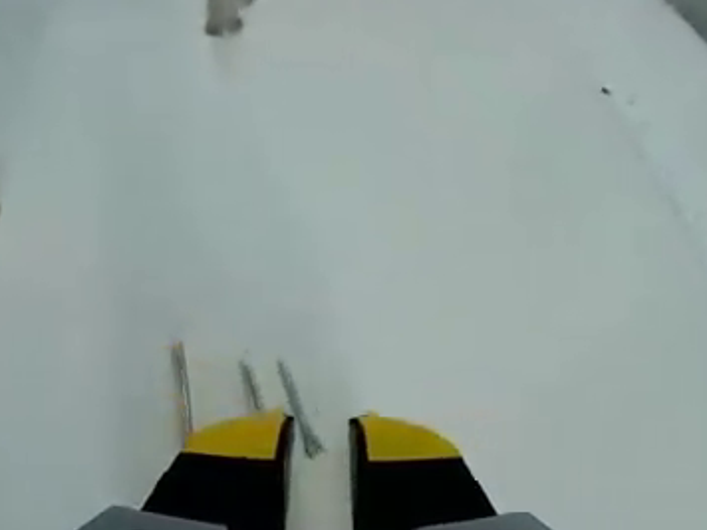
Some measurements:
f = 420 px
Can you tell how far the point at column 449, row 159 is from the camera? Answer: The depth is 22.3 cm.
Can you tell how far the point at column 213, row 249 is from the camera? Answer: The depth is 17.6 cm.
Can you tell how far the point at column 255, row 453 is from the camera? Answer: The depth is 8.7 cm.
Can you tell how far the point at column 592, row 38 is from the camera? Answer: The depth is 35.2 cm.
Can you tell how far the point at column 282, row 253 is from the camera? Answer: The depth is 18.1 cm.
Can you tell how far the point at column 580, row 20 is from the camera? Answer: The depth is 37.0 cm.
